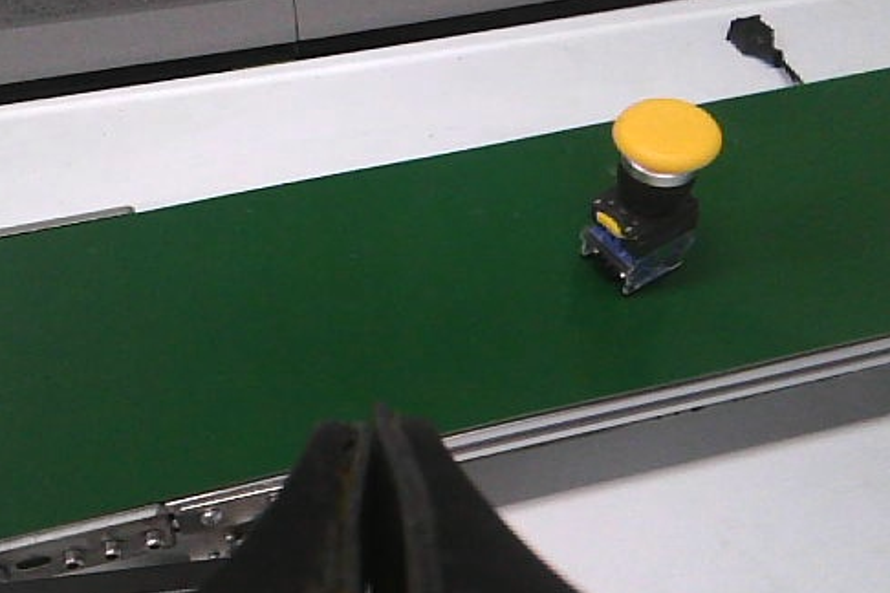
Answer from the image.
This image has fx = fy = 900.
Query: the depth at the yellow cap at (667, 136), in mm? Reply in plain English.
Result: Relative to the camera, the yellow cap at (667, 136) sits at a depth of 326 millimeters.
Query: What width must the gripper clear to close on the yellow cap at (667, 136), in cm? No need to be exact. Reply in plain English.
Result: The estimated width of the yellow cap at (667, 136) is 4 centimeters.
